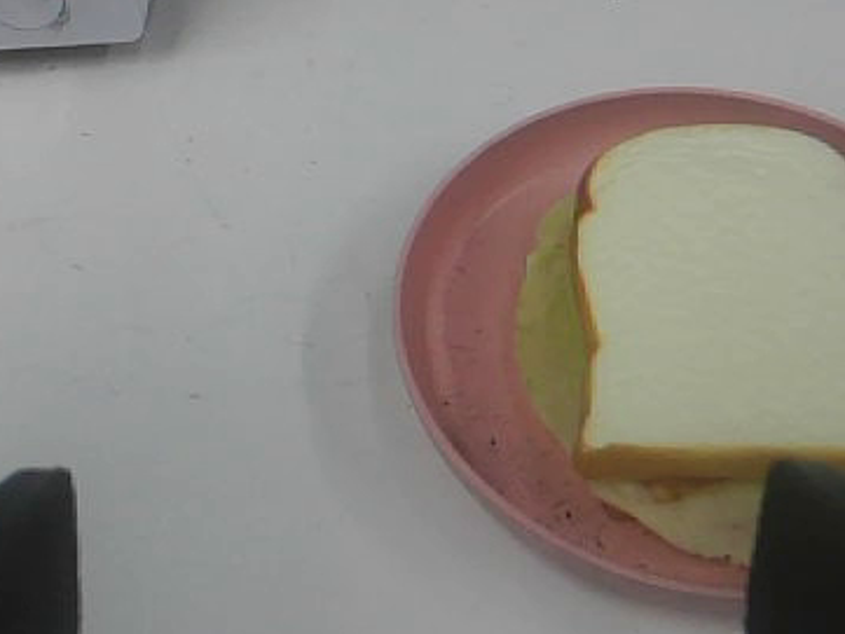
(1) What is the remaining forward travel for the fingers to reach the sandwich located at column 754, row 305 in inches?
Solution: 9.4 in
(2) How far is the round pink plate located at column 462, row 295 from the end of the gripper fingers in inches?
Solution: 12.2 in
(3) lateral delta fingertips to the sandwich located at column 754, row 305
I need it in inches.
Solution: right by 4.5 in
